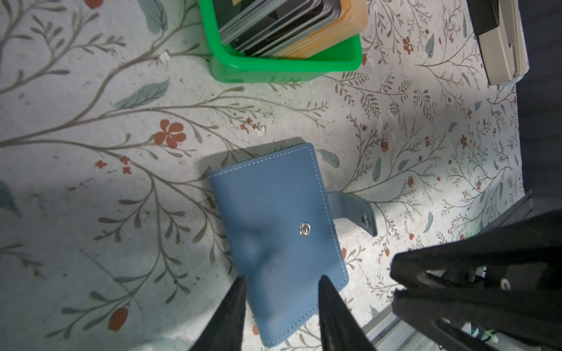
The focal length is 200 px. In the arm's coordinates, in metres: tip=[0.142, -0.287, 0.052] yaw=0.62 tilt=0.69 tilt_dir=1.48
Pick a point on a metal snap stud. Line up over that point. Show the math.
Metal snap stud: pixel (305, 227)
Going straight down, the gripper lands at: (260, 271)
Offset right in the picture ~ 0.032 m
Offset up in the picture ~ 0.020 m
Picture right, in the arm's axes = (cos(yaw), sin(yaw)) = (cos(0.62), sin(0.62)) = (0.814, 0.581)
Picture up, in the arm's axes = (-sin(yaw), cos(yaw)) = (-0.581, 0.814)
Move = offset right * picture right + offset up * picture up = 0.032 * (0.814, 0.581) + 0.020 * (-0.581, 0.814) = (0.014, 0.035) m
Target = tip + move = (0.142, -0.287) + (0.014, 0.035) = (0.156, -0.252) m
Distance to move = sqrt(0.014**2 + 0.035**2) = 0.038 m
Lined up before the move (within 0.02 m)? 0.038 >= 0.02, so no
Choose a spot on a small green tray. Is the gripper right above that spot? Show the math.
Small green tray: pixel (233, 67)
Going straight down, the gripper lands at: (260, 271)
Offset right in the picture ~ -0.023 m
Offset up in the picture ~ 0.095 m
Picture right, in the arm's axes = (cos(yaw), sin(yaw)) = (cos(0.62), sin(0.62)) = (0.814, 0.581)
Picture up, in the arm's axes = (-sin(yaw), cos(yaw)) = (-0.581, 0.814)
Move = offset right * picture right + offset up * picture up = -0.023 * (0.814, 0.581) + 0.095 * (-0.581, 0.814) = (-0.074, 0.064) m
Target = tip + move = (0.142, -0.287) + (-0.074, 0.064) = (0.068, -0.223) m
Distance to move = sqrt((-0.074)**2 + 0.064**2) = 0.098 m
Lined up (within 0.02 m)? 0.098 >= 0.02, so no
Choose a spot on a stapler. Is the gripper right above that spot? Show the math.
Stapler: pixel (494, 15)
Going straight down, the gripper lands at: (260, 271)
Offset right in the picture ~ 0.353 m
Offset up in the picture ~ 0.271 m
Picture right, in the arm's axes = (cos(yaw), sin(yaw)) = (cos(0.62), sin(0.62)) = (0.814, 0.581)
Picture up, in the arm's axes = (-sin(yaw), cos(yaw)) = (-0.581, 0.814)
Move = offset right * picture right + offset up * picture up = 0.353 * (0.814, 0.581) + 0.271 * (-0.581, 0.814) = (0.130, 0.426) m
Target = tip + move = (0.142, -0.287) + (0.130, 0.426) = (0.272, 0.139) m
Distance to move = sqrt(0.130**2 + 0.426**2) = 0.445 m
Lined up (within 0.02 m)? 0.445 >= 0.02, so no
